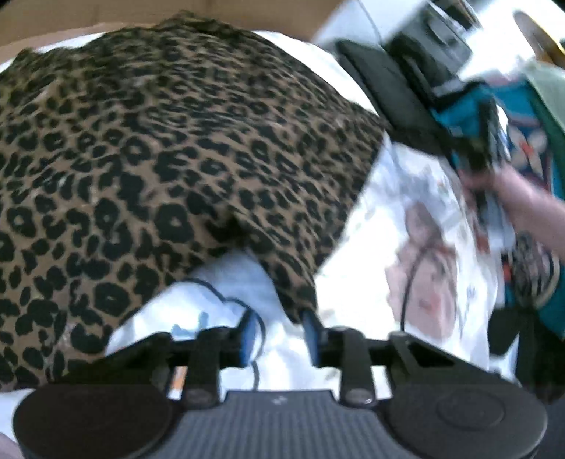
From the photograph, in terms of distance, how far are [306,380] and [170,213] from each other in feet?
0.50

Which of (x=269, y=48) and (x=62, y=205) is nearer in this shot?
(x=62, y=205)

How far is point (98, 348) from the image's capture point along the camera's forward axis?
0.11 m

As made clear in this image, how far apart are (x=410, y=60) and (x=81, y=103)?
0.63 meters

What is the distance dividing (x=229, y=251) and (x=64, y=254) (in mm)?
121

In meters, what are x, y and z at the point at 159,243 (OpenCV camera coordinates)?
(-0.077, 0.008, 0.159)

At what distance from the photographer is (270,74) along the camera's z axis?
12.15 inches

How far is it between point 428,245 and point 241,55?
1.177 feet

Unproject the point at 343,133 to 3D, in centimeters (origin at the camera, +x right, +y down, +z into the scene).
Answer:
(7.4, -11.8, 31.4)

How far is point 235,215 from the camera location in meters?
0.18

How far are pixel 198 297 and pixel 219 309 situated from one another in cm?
1.7

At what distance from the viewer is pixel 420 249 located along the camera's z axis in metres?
0.31

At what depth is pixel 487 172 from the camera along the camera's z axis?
25.6 centimetres

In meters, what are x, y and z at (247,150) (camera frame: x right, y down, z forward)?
(-0.028, -0.065, 0.217)

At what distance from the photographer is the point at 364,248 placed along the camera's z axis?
10.56 inches

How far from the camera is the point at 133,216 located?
6.11 inches

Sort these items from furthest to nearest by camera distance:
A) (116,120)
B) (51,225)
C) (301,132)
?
(301,132), (116,120), (51,225)

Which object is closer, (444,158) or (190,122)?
(190,122)

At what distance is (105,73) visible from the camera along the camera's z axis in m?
0.19

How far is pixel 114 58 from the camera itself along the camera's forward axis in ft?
0.64

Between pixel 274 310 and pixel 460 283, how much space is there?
303 millimetres

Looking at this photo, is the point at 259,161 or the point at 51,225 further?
the point at 259,161

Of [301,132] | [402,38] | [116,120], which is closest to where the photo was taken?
[116,120]
